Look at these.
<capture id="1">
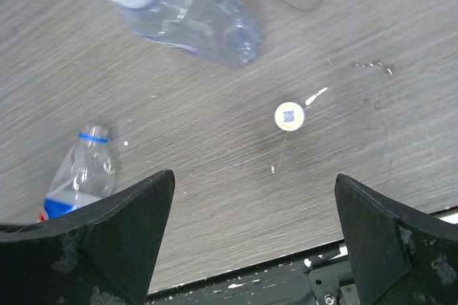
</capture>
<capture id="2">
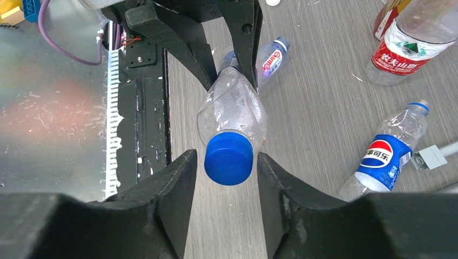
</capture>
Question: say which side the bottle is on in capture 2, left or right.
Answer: Right.

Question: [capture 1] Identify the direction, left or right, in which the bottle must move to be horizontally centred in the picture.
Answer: Right.

